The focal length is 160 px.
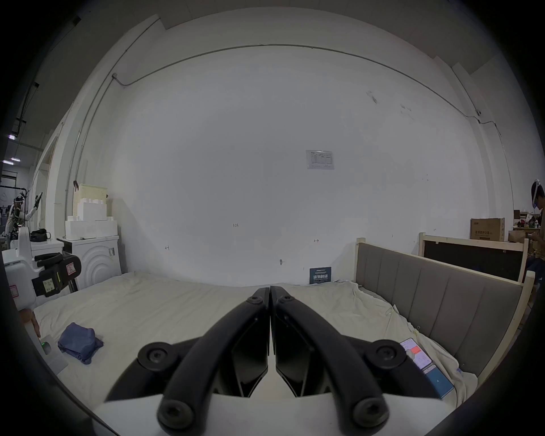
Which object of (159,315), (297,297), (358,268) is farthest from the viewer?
(358,268)

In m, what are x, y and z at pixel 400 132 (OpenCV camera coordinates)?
(1.351, -0.904, 1.190)

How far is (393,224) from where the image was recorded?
3.909 feet

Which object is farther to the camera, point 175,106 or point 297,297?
point 175,106

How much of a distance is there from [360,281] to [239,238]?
0.946 m

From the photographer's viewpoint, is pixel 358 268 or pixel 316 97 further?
pixel 316 97

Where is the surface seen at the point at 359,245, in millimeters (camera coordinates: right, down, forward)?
(648, 205, 1082)

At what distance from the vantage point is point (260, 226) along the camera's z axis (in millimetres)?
1203

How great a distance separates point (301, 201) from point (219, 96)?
4.215ft

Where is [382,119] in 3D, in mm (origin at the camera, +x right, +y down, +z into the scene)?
(1118, -1012, 1196)

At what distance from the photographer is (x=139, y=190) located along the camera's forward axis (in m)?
1.216

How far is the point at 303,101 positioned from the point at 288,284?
1.583 m

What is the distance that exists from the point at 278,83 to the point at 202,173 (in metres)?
1.139

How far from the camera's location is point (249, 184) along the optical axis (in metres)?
1.207

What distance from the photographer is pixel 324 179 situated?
120.3cm

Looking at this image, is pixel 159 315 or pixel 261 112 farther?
pixel 261 112

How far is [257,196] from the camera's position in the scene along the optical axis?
3.956 feet

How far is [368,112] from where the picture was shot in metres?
1.199

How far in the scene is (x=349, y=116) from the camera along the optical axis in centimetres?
120.2

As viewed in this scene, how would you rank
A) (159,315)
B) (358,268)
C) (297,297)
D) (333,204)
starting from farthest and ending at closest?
(333,204) > (358,268) > (297,297) > (159,315)

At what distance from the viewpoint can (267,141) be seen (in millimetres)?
1209

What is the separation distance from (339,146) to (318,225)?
2.268 ft

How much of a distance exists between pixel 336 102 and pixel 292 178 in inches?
35.98
